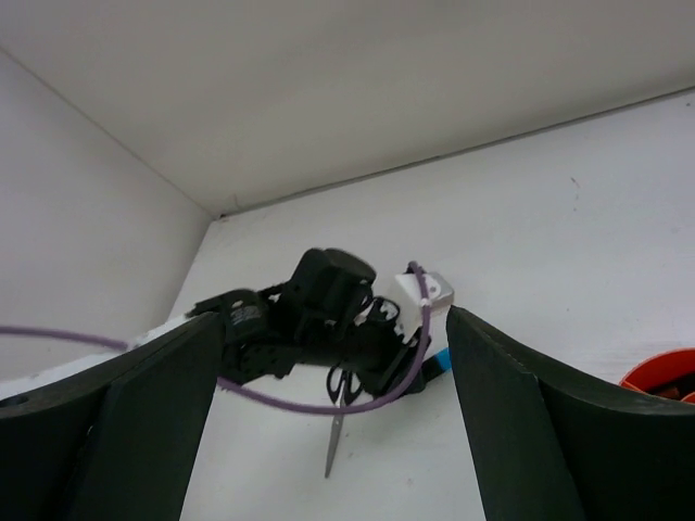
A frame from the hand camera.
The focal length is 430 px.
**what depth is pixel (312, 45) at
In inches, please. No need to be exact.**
26

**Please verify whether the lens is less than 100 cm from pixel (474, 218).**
Yes.

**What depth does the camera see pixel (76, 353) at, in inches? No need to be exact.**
32

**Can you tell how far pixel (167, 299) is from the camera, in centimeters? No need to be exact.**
100

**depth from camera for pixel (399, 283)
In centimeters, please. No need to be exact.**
46

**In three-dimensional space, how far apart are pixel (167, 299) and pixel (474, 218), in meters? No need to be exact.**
0.72

